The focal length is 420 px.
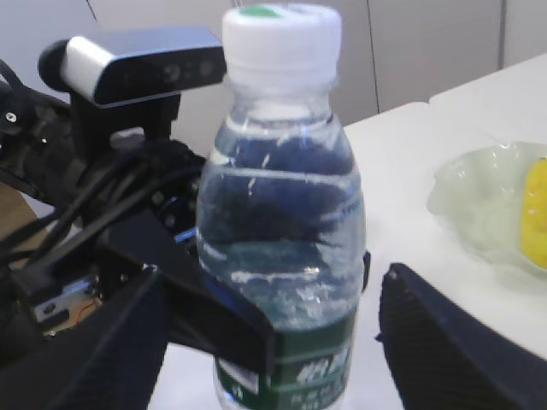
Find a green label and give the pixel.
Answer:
[295, 363]

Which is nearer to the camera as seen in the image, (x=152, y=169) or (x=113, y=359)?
(x=113, y=359)

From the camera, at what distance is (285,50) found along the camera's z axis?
0.118 meters

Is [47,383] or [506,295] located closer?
[47,383]

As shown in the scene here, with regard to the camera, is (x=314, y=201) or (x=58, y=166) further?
(x=58, y=166)

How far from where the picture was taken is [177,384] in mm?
452

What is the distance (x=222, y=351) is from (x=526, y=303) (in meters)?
0.399

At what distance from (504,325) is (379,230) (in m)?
0.189

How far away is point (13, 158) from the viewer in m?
0.273

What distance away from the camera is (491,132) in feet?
2.258

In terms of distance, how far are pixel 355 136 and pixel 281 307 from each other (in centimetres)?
68.4

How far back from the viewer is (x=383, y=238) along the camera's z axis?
1.811 feet

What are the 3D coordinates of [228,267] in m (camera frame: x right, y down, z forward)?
(-0.015, 0.026, 0.140)

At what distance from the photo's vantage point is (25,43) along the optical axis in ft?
3.674

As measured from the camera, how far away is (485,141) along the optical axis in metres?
0.672

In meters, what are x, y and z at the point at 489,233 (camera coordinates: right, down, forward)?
(0.260, 0.054, 0.513)

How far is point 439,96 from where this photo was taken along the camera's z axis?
832 millimetres

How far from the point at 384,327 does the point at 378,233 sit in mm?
460
